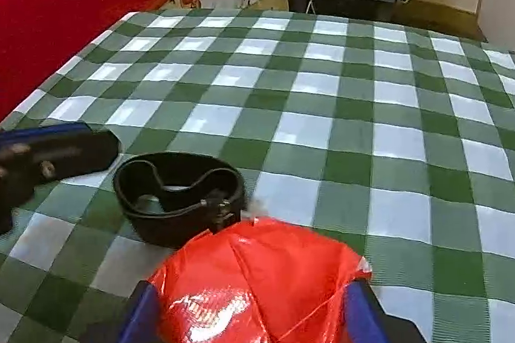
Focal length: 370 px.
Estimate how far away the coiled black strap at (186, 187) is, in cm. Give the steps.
Actual span ≈ 5.4 cm
Opposite edges: (125, 216), (233, 167)
Span in the image = √((233 - 125)² + (216 - 167)²) = 119 px
Distance from the camera = focal length · actual span / span in the image = 370 · 5.4 / 119 = 16.8 cm
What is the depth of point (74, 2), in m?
0.316
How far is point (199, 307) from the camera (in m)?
0.117
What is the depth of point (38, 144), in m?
0.121
